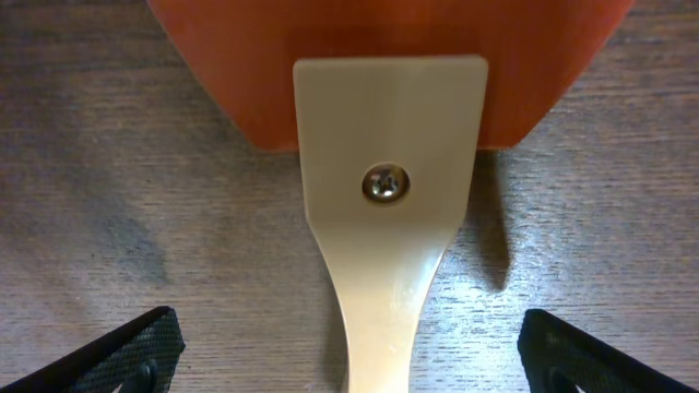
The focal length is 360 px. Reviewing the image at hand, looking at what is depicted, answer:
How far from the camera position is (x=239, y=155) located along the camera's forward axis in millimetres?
87

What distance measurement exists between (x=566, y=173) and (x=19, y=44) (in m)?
0.129

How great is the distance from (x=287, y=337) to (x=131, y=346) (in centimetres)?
5.0

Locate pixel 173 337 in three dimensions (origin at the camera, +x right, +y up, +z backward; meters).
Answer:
(-0.045, -0.037, -0.092)

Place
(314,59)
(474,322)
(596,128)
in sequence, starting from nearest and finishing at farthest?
(314,59) → (596,128) → (474,322)

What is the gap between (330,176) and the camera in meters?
0.070

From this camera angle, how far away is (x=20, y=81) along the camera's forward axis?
3.14 inches

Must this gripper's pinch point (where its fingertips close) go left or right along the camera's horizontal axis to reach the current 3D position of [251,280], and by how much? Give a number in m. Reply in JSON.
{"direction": "left", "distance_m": 0.028}

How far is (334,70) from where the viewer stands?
61 millimetres

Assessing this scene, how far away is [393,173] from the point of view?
0.070 meters

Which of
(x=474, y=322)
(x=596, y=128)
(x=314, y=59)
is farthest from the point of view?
(x=474, y=322)

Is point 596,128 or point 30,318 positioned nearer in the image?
point 596,128

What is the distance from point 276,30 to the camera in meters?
0.061

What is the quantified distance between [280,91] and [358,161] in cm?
2.0

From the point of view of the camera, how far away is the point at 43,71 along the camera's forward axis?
0.079 m

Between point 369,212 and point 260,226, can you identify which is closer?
point 369,212

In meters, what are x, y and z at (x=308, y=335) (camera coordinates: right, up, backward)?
(-0.012, -0.045, -0.114)

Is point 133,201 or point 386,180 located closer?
point 386,180

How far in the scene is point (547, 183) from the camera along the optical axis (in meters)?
0.089

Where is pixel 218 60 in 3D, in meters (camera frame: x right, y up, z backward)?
(-0.023, 0.024, -0.064)

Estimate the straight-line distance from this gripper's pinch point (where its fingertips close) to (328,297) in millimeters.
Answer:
14

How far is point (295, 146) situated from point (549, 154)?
0.201 feet

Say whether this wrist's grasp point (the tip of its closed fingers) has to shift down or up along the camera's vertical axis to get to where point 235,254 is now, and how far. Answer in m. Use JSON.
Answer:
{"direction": "up", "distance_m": 0.018}

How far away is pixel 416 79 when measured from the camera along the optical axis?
0.201 feet

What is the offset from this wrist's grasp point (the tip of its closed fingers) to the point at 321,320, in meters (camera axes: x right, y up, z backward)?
(-0.008, -0.004, -0.016)

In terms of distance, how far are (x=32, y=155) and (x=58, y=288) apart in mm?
45

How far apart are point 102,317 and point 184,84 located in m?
0.084
